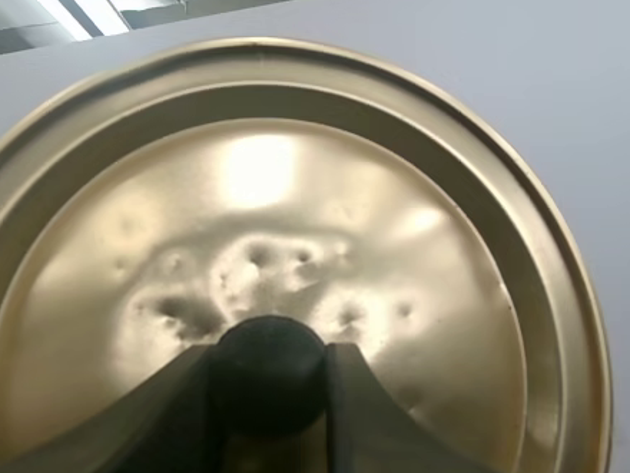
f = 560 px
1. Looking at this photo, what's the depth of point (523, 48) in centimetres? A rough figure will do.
42 cm
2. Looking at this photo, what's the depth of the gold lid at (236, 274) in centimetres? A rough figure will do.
15 cm
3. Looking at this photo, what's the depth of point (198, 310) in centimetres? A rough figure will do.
15 cm
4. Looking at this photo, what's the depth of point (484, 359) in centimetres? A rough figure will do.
15 cm
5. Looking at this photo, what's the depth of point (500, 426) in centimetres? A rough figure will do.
15 cm
